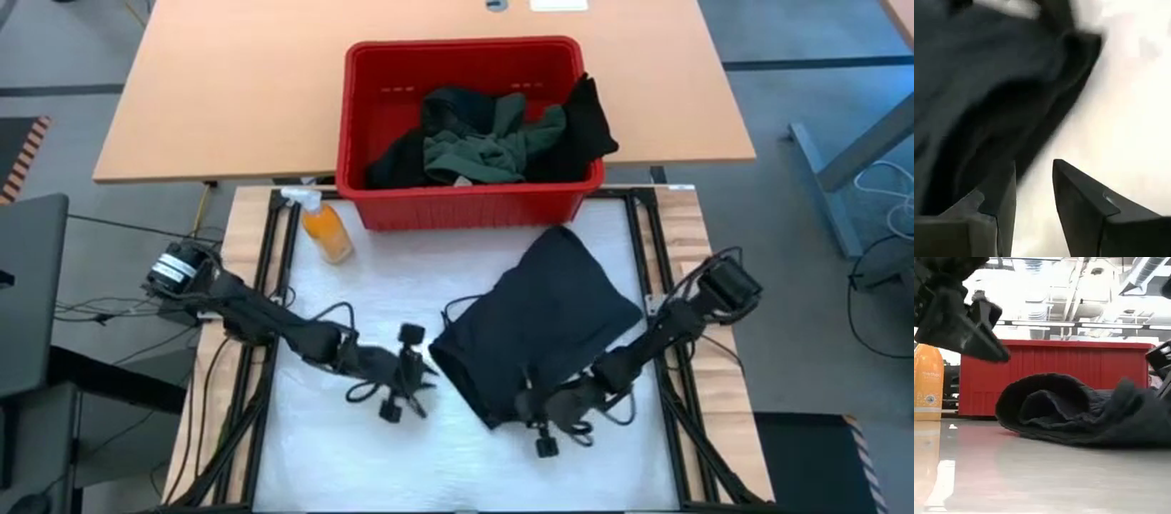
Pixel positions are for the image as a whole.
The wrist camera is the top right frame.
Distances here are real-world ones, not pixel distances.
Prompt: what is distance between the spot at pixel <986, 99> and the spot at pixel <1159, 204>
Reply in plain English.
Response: About 0.158 metres, straight-line.

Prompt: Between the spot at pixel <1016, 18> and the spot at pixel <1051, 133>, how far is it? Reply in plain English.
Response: Around 0.134 metres.

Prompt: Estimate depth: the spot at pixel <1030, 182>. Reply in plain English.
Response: The spot at pixel <1030, 182> sits about 0.184 metres away.

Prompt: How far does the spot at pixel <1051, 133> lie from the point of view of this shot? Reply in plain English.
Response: Close to 0.202 metres.

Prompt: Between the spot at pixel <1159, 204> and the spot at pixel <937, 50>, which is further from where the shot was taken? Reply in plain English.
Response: The spot at pixel <937, 50>, by depth.

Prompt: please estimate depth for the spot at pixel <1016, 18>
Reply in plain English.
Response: Roughly 0.245 metres.

